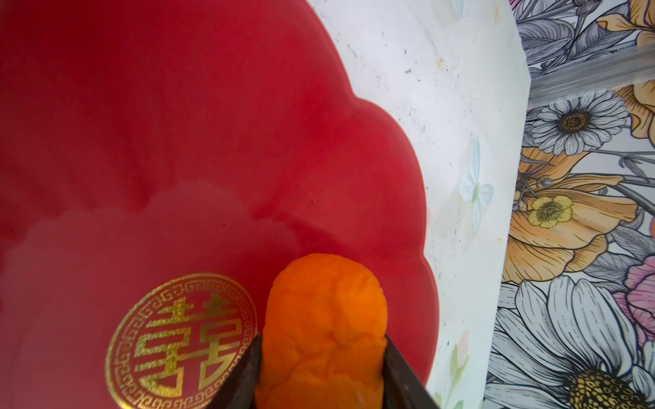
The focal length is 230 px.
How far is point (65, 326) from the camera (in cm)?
8.0
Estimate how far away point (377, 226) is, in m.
0.126
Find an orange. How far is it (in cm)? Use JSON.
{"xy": [324, 343], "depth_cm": 7.4}
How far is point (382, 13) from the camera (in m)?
0.176
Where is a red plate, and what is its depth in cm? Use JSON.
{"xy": [196, 151], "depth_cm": 9.2}
